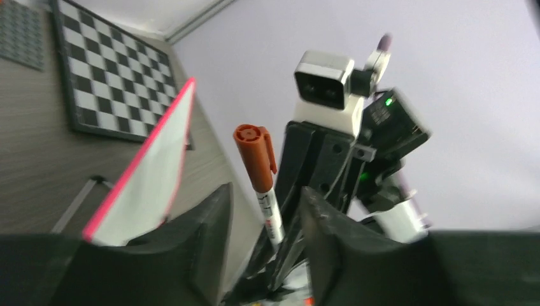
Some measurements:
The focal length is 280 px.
<question>For the red-brown cap at (x=252, y=136), what's the left/right correction for the gripper?</question>
<answer>0.2 inches to the left</answer>
